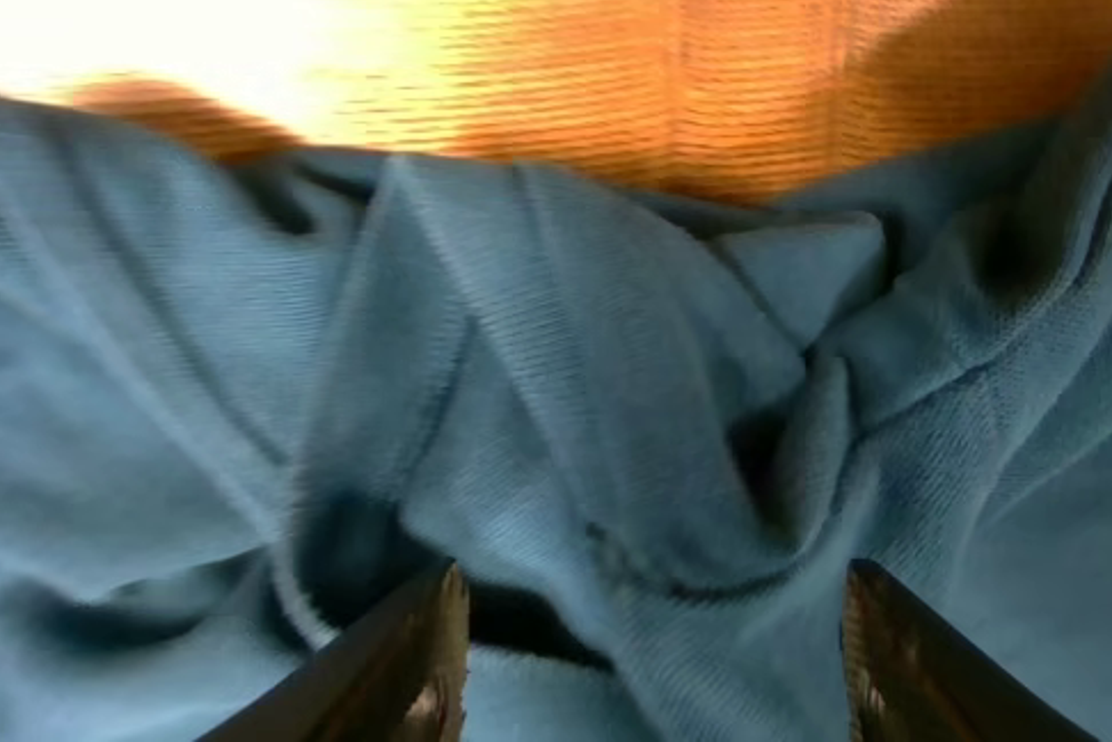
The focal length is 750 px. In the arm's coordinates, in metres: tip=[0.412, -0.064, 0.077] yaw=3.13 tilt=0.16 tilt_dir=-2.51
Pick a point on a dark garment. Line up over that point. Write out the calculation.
Dark garment: at (1003, 372)
Going straight down, the gripper lands at: (623, 415)
Error right in the image ~ 0.074 m
Error up in the image ~ 0.007 m
Image right, in the arm's axes = (cos(yaw), sin(yaw)) = (cos(3.13), sin(3.13)) = (-1.000, 0.012)
Image up, in the arm's axes = (-sin(yaw), cos(yaw)) = (-0.012, -1.000)
Move = error right * image right + error up * image up = 0.074 * (-1.000, 0.012) + 0.007 * (-0.012, -1.000) = (-0.074, -0.006) m
New position = tip + move = (0.412, -0.064) + (-0.074, -0.006) = (0.338, -0.070) m
Length of the move = sqrt((-0.074)**2 + (-0.006)**2) = 0.074 m
Lined up already (within 0.02 m)? 0.074 >= 0.02, so no
